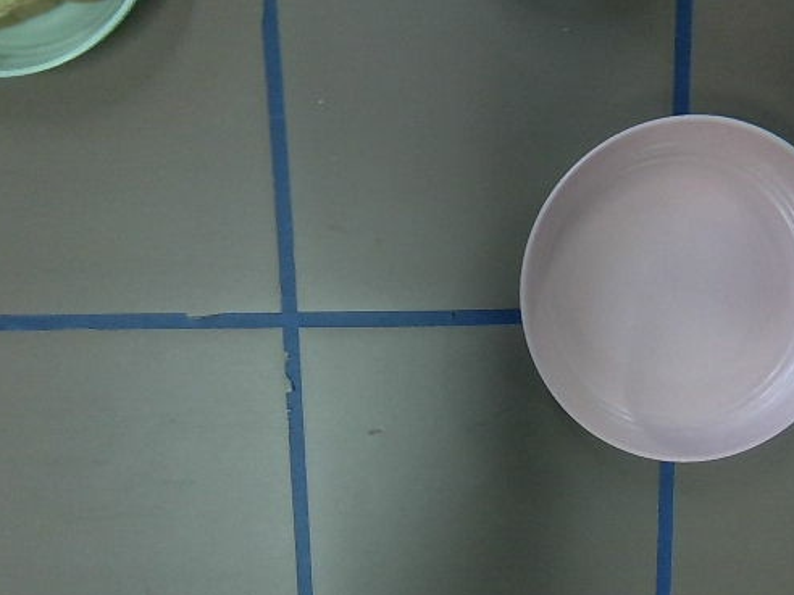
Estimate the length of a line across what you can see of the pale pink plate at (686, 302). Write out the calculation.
True size ≈ 20.6 cm
Edge pixels: (676, 117), (693, 460)
Size in pixels = √((693 − 676)² + (460 − 117)²) = 343 px
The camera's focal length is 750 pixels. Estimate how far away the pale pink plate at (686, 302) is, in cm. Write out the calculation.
Depth = focal length × true size ÷ size in pixels = 750 × 20.6 ÷ 343 = 45.0 cm
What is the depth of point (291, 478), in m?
0.488
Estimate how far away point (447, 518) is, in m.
0.496
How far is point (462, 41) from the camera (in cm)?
44.5
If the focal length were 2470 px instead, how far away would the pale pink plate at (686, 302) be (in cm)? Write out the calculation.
Depth = focal length × true size ÷ size in pixels = 2470 × 20.6 ÷ 343 = 148.3 cm
